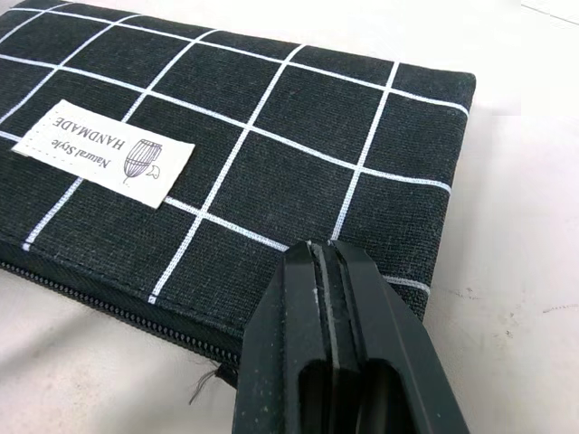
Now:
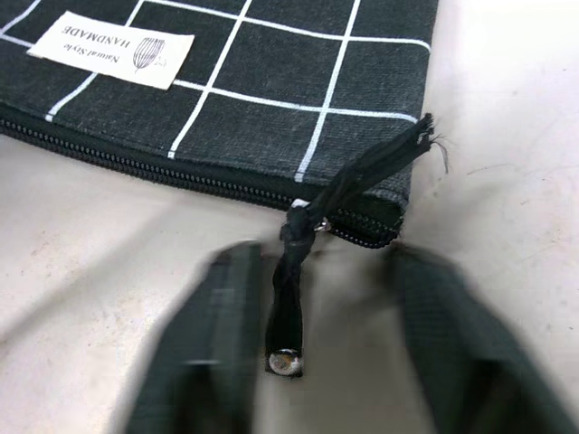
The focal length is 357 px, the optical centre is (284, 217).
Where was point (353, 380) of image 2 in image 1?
out of view
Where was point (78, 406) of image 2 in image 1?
out of view
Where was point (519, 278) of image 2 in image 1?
out of view
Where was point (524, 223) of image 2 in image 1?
out of view
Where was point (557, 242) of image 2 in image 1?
out of view
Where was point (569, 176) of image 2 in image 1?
out of view
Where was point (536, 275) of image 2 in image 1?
out of view
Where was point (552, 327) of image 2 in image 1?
out of view
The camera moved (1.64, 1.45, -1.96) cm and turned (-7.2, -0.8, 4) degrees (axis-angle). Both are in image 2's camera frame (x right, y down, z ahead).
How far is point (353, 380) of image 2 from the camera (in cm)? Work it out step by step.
Match in image 1: out of view, so can't triangulate
Estimated depth ≈ 8.7 cm
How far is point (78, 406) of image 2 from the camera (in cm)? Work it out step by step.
Match in image 1: out of view, so can't triangulate
Estimated depth ≈ 8.7 cm
